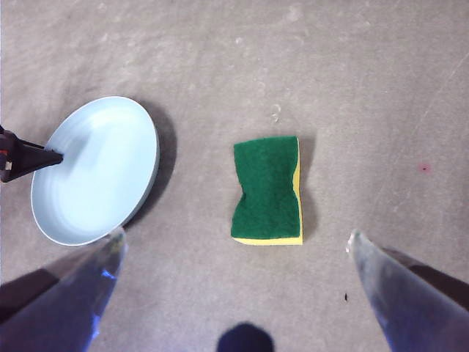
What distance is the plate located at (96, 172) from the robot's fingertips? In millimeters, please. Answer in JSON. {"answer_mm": 361}
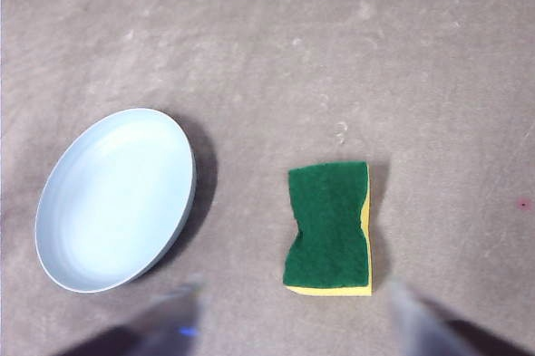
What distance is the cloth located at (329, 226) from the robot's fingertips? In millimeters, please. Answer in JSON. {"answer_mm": 177}
